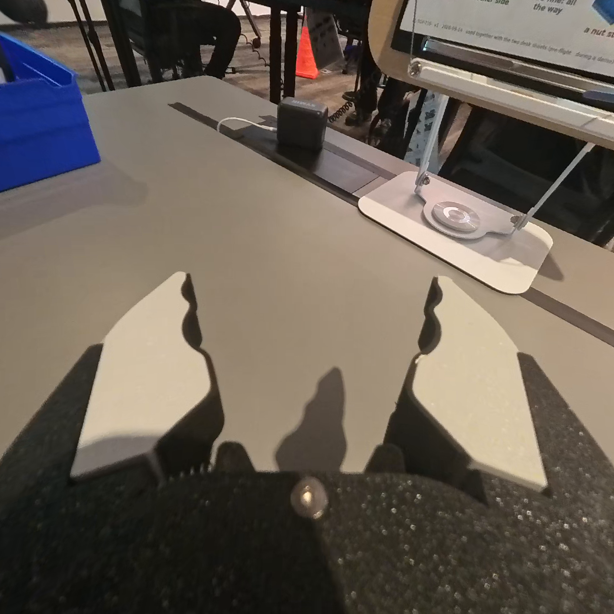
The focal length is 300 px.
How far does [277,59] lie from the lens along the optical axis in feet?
7.037

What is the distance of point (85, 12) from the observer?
1.343 meters

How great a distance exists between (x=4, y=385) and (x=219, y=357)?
0.481ft

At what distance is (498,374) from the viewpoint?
0.077m

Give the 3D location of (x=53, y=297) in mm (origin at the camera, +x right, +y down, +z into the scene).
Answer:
(-222, -10, 266)

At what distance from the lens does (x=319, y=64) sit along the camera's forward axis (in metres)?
2.323

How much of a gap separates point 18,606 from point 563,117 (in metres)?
0.362

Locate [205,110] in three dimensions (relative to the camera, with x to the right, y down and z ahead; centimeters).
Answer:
(-19.1, -37.5, 54.7)

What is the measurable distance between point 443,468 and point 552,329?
0.314m

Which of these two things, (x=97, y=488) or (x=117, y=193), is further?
(x=117, y=193)

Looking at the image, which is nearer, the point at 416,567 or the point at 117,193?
the point at 416,567

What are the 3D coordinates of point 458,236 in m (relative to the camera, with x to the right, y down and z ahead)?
(0.188, -0.089, 0.361)

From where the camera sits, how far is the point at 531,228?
1.288 ft

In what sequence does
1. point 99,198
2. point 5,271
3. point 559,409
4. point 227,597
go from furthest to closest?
point 99,198
point 5,271
point 559,409
point 227,597

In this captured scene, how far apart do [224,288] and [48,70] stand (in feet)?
1.238

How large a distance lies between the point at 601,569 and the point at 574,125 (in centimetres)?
30.9

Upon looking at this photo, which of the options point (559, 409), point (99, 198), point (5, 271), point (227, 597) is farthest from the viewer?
point (99, 198)

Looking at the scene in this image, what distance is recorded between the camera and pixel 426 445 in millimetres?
68

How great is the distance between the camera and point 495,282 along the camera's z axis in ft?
1.055

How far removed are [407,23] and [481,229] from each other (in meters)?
0.239

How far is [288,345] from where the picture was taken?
25.8 centimetres

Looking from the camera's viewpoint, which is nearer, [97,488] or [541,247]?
[97,488]

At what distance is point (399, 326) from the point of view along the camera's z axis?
28.0 cm
